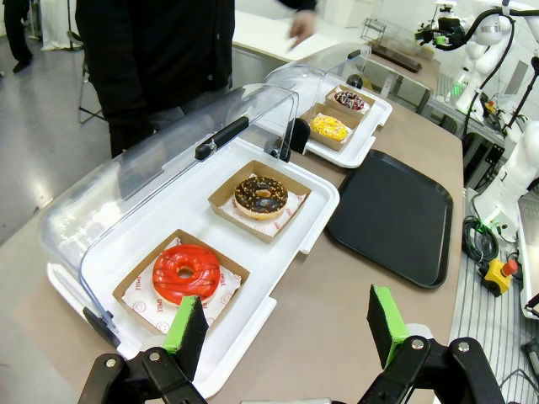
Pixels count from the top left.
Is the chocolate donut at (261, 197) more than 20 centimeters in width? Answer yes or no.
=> No.
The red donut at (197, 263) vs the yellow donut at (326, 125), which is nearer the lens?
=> The red donut.
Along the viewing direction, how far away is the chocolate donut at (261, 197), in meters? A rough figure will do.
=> 0.52 meters.
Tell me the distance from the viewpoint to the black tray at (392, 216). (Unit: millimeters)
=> 599 millimeters.
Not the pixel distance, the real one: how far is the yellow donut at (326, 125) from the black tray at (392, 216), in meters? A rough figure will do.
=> 0.28 meters.
